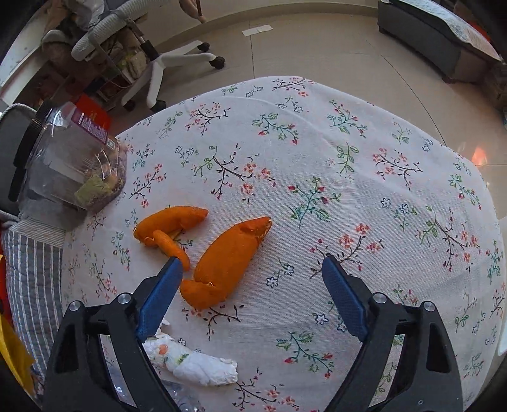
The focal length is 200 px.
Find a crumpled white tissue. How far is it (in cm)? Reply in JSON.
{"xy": [196, 364], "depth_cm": 10.5}
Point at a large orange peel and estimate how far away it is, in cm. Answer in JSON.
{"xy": [228, 263], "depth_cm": 12.8}
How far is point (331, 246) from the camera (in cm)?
13.0
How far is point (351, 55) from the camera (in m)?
0.540
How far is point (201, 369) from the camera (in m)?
0.104
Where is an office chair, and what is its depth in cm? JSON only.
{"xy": [164, 60], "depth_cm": 62.9}
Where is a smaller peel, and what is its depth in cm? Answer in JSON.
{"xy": [170, 225], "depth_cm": 15.4}
